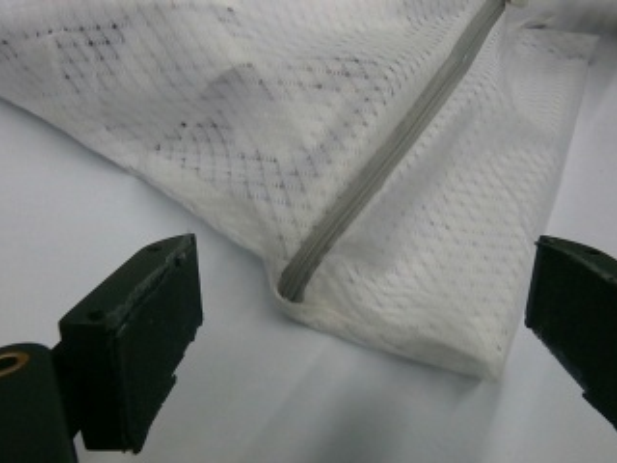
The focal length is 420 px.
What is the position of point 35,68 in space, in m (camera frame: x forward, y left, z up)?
(0.214, 0.136, 0.081)

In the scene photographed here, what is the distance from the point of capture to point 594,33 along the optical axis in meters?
0.305

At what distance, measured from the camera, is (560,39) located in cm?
29.2

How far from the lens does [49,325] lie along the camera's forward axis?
15.7cm

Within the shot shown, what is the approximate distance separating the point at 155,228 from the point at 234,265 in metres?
0.040

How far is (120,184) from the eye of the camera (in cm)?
19.9

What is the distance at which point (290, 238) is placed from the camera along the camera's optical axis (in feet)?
0.542

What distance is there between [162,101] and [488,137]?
0.554 ft

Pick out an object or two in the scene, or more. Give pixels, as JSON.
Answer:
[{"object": "mesh bag", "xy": [305, 116]}]

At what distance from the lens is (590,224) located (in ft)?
0.633

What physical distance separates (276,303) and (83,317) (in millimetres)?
102

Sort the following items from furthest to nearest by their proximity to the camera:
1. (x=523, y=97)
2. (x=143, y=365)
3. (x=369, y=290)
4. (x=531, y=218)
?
(x=523, y=97) > (x=531, y=218) > (x=369, y=290) > (x=143, y=365)

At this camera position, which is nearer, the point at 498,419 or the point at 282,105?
the point at 498,419

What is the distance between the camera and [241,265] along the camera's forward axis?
175 mm

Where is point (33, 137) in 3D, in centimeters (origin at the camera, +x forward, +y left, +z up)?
(21.6, 13.8, 4.7)

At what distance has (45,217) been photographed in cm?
18.7

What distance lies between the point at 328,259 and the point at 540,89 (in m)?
0.193

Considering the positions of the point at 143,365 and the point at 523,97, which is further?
the point at 523,97
